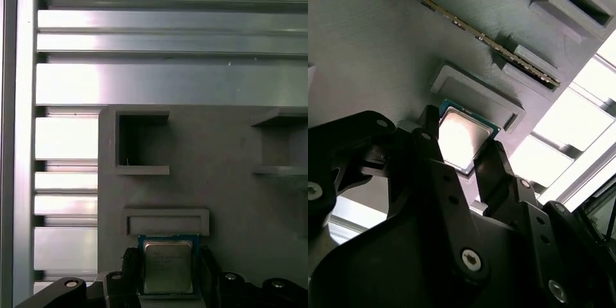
**Check whether the distance from the camera to the point at (x=462, y=17) is below 10 inches. Write 1 for yes and 0 for no.**
1

**Depth estimate for the cpu seen at (x=462, y=137), please. I need it in inches. Number only.**
6.1

**what is distance between the point at (x=435, y=117) and the cpu seen at (x=462, y=137)
I need it in inches. Number only.**
1.0

**Figure out whether the point at (x=541, y=251) or the point at (x=491, y=56) is nearer the camera.**
point at (x=541, y=251)

**From the camera, how far is the point at (x=457, y=33)? I need it in inches. Number only.**
5.6

**i need the depth for the point at (x=555, y=62)
I need it in inches. Number only.**
6.1

**what depth is the point at (x=435, y=117) at
I need it in inches. Number only.**
5.3

**Estimate the distance between the camera and the point at (x=455, y=74). I need it in inches. Number only.**
5.7

